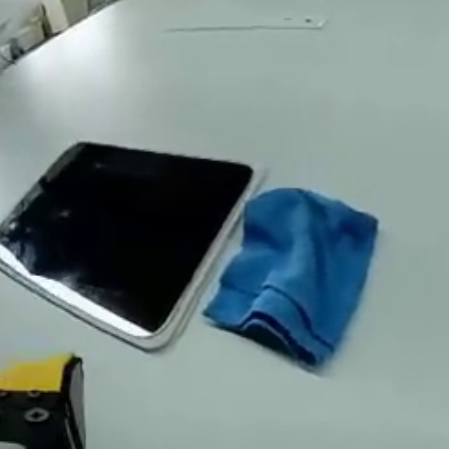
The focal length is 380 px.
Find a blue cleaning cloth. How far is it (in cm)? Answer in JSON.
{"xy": [291, 289], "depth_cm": 19.3}
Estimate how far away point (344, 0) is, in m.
0.626
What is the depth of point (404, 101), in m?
0.349
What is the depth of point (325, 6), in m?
0.612
